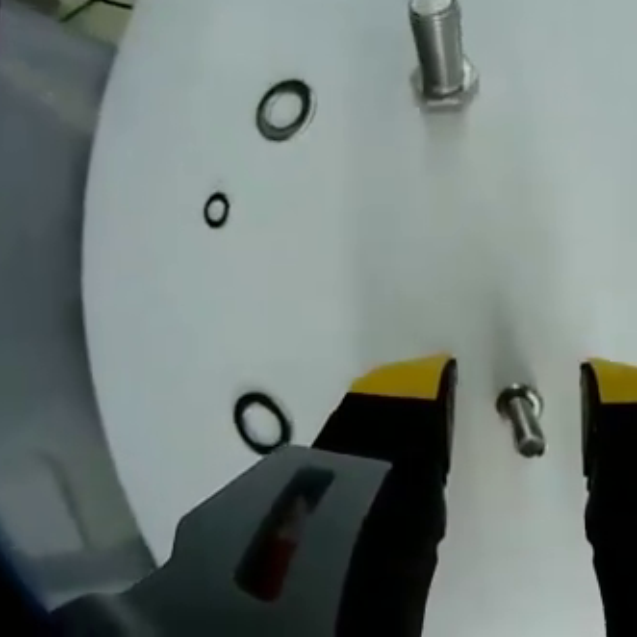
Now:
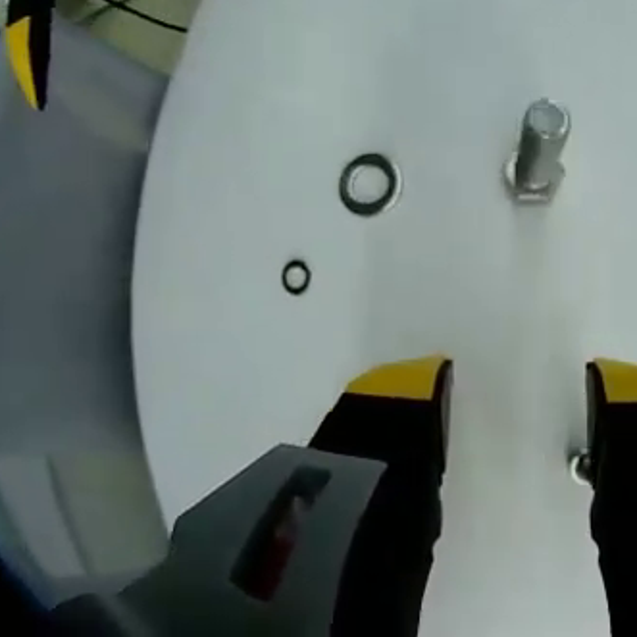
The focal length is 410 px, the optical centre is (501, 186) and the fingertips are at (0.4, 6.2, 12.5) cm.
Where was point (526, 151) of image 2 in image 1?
[422, 44]
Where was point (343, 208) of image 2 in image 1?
[259, 135]
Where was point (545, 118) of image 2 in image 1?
out of view
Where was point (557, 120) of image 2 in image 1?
out of view
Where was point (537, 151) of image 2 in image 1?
[431, 40]
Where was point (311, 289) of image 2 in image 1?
[230, 221]
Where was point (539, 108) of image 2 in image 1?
out of view
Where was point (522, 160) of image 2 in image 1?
[425, 62]
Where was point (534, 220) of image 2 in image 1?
[449, 130]
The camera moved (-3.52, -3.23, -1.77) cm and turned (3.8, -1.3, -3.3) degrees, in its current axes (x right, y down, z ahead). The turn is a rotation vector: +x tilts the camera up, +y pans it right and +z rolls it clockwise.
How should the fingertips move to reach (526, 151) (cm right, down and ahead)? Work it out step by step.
Match in image 1: (422, 44)
Lens distortion: small
Without the rotation = (422, 44) rotated by (-3.8, 1.3, 3.3) degrees = (440, 70)
Disparity in x = 440 − 526 = -86 px
Pixels from centre = 440 − 501 = -61 px
Depth = (focal length × move right − pixels from centre × move ahead) / disparity = (410 × (-3.52) − (-61) × (-1.77)) / (-86) = (-1443.2 − 107.97) / (-86) = -1551.17 / (-86) = 18.0 cm
Right of the camera = (x − centre x) × depth / focal length = (526 − 501) × 18.0 / 410 = 1.1 cm
Down from the camera = (y − centre y) × depth / focal length = (151 − 186) × 18.0 / 410 = -1.5 cm
From the fingertips = (right, down, depth) − fingertips = (1.1, -1.5, 18.0) − (0.4, 6.2, 12.5) = (0.7, -7.7, 5.5) cm
Between the fingers? no
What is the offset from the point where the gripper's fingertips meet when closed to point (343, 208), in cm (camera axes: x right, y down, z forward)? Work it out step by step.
Match in image 1: (259, 135)
Lens distortion: too large to triangulate
Estimated depth ≈ 21.0 cm
Right of the camera ≈ -8.5 cm
Down from the camera ≈ 1.2 cm
From the fingertips = (right, down, depth) − fingertips = (-8.5, 1.2, 21.0) − (0.4, 6.2, 12.5) = (-8.9, -5.0, 8.5) cm
Between the fingers? no
